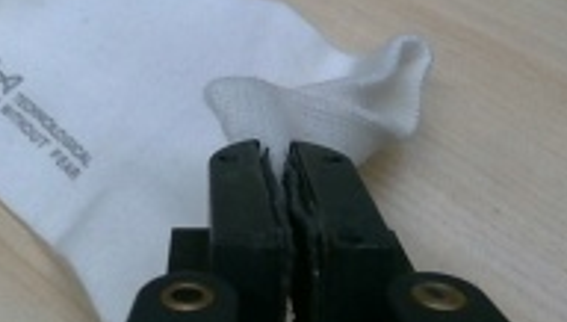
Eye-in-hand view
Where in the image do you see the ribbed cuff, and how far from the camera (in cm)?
(332,101), 11.3 centimetres
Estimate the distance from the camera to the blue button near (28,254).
I don't see any blue button in this image.
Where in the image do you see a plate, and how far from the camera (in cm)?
There isn't a plate in this view.
